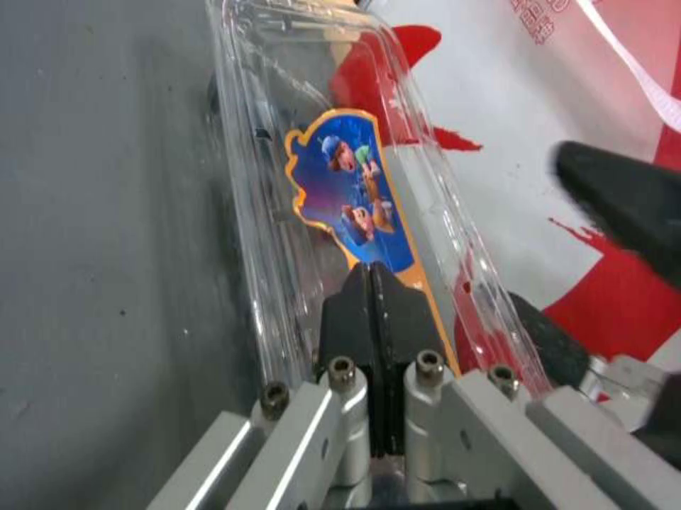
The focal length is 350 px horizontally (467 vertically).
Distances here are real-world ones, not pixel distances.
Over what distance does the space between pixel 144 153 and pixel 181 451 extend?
8.1 cm

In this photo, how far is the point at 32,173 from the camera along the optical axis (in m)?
0.096

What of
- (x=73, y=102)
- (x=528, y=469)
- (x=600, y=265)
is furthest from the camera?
(x=600, y=265)

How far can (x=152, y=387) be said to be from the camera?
0.306 ft

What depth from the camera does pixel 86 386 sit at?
0.274ft

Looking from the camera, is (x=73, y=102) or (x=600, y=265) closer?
(x=73, y=102)

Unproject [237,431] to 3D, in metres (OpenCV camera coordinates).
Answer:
(-0.024, 0.032, 0.083)

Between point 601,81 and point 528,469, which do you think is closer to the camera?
point 528,469

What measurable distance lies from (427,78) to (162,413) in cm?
23.6

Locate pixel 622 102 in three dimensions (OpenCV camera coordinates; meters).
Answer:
(0.154, -0.063, 0.180)

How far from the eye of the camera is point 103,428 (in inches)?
3.23

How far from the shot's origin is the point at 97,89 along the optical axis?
0.123 metres

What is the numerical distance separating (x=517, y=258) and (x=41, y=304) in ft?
0.765

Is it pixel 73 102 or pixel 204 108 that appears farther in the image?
pixel 204 108

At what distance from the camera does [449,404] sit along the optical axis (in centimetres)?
8.6

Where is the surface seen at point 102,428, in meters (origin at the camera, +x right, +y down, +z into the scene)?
(-0.056, 0.031, 0.082)

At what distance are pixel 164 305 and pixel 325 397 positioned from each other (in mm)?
57

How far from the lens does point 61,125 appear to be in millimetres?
108

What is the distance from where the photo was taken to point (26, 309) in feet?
0.268

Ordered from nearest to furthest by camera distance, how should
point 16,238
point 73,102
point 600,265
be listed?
1. point 16,238
2. point 73,102
3. point 600,265

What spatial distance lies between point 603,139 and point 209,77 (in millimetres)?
215

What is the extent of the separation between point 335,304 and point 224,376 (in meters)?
0.041

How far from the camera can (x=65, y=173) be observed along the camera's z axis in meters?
0.102
